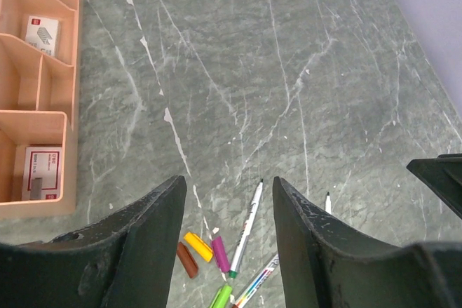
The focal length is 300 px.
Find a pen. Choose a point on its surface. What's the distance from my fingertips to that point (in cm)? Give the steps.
Where the fingertips would meet: pixel (228, 180), depth ≈ 14.9 cm
Pen: pixel (247, 227), depth ≈ 39.1 cm
Ahead = object depth − fingertip depth = 39.1 − 14.9 = 24.2 cm
Right of the fingertips ≈ 1.4 cm
Down from the fingertips ≈ 8.9 cm
Total distance = √(ahead² + right² + down²) = √(24.2² + 1.4² + 8.9²) = 25.8 cm
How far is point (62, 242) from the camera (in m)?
0.067
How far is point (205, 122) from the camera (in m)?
0.430
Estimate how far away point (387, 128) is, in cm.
55.6
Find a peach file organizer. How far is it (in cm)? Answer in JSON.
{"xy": [26, 118], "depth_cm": 27.9}
